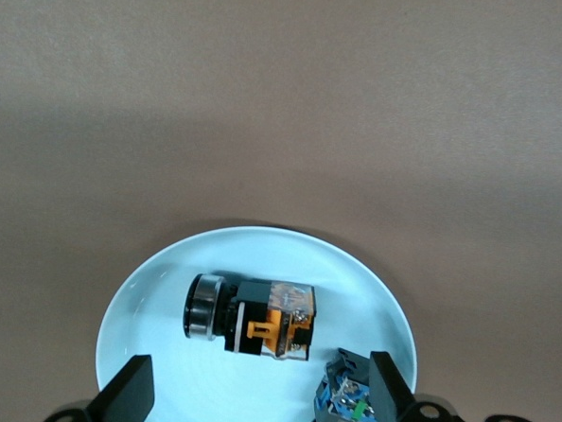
The TCP must translate sideways to align with the blue plate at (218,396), by 0.034 meters to the left.
The fingertips would come level with the blue plate after a forward move of 0.062 meters.
